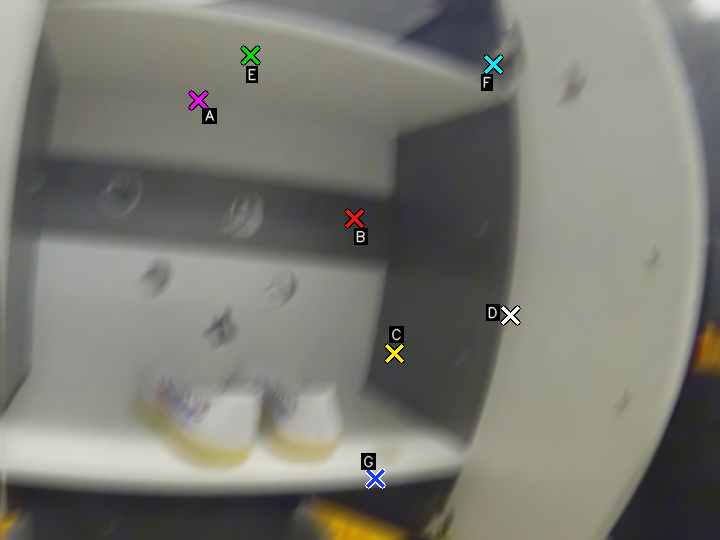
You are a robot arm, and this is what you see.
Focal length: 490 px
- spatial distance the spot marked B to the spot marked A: 12.6 inches
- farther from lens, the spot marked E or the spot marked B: the spot marked B
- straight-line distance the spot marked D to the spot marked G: 10.1 inches
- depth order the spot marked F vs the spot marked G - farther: the spot marked F
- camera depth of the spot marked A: 25.5 inches
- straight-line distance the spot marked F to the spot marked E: 12.8 inches
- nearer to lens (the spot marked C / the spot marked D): the spot marked D
